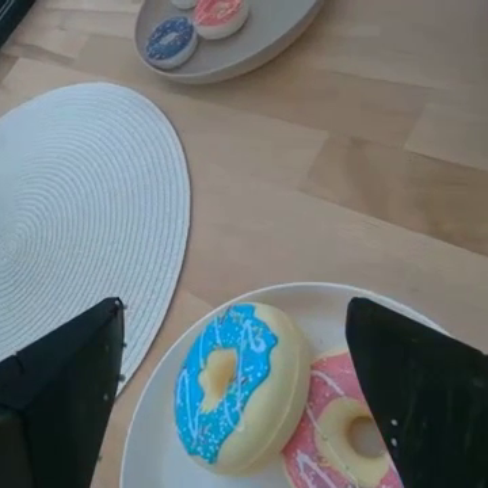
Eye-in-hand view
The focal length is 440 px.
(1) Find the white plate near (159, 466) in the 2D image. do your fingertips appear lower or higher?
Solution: higher
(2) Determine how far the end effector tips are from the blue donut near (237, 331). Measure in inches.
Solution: approximately 4.5 in
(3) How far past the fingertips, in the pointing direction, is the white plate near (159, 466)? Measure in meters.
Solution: approximately 0.093 m
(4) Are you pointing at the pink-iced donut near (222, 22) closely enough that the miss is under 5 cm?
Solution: no
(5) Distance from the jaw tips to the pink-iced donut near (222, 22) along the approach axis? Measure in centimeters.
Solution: approximately 31.0 cm
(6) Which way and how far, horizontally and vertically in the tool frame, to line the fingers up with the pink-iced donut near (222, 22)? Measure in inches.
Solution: 0.1 in right, 4.0 in up
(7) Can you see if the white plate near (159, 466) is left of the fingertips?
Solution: yes
